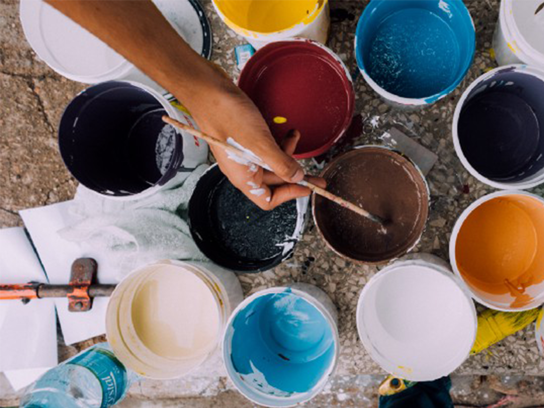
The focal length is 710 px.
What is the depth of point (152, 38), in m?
0.821
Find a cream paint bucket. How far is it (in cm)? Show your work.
Position in the image: (170, 317)
Endpoints: (115, 351), (234, 275)
Size in pixels = √((234 − 115)² + (351 − 275)²) = 141 px
Actual size ≈ 20.3 cm
Depth = focal length × actual size / size in pixels = 710 × 20.3 / 141 = 102.2 cm
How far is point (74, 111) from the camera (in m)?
0.979
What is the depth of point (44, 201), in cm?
115.2
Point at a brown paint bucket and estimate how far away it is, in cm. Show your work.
Position in the image: (378, 198)
Endpoints: (357, 262), (388, 149)
Size in pixels = √((388 − 357)² + (262 − 149)²) = 117 px
Actual size ≈ 16.1 cm
Depth = focal length × actual size / size in pixels = 710 × 16.1 / 117 = 97.7 cm
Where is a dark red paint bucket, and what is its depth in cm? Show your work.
Position in the image: (301, 93)
Endpoints: (261, 48), (340, 136)
Size in pixels = √((340 − 261)² + (136 − 48)²) = 118 px
Actual size ≈ 16.5 cm
Depth = focal length × actual size / size in pixels = 710 × 16.5 / 118 = 99.3 cm
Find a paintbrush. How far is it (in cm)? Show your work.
Position in the image: (267, 167)
Endpoints: (163, 116), (383, 222)
Size in pixels = √((383 − 163)² + (222 − 116)²) = 244 px
Actual size ≈ 30.1 cm
Depth = focal length × actual size / size in pixels = 710 × 30.1 / 244 = 87.6 cm
